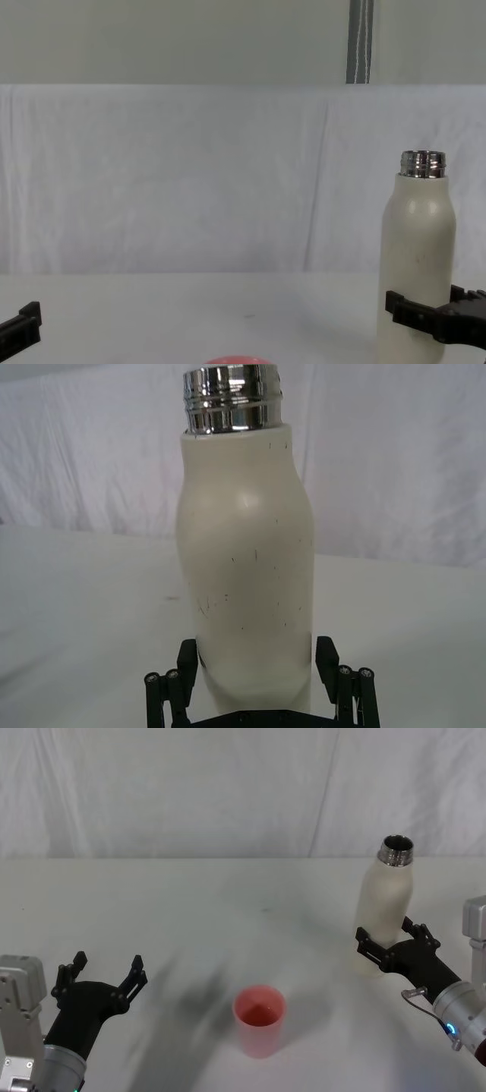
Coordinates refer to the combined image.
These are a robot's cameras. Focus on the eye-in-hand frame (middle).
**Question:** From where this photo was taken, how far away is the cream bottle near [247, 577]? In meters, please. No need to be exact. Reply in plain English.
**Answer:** From where the picture was taken, the cream bottle near [247, 577] is about 0.13 meters away.

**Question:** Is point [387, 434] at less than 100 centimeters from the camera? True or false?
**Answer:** True

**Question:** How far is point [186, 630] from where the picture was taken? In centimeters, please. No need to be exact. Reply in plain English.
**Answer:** The camera sees point [186, 630] at a depth of 33 centimeters.

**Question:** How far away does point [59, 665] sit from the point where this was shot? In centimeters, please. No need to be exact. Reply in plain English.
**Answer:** Point [59, 665] appears at a camera distance of 30 centimeters.

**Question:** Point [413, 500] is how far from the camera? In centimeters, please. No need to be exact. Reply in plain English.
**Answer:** From the viewpoint of this photo, point [413, 500] is 44 centimeters away.

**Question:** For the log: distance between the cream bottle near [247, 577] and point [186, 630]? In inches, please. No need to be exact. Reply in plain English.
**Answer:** Between the cream bottle near [247, 577] and point [186, 630], the distance is 9 inches.

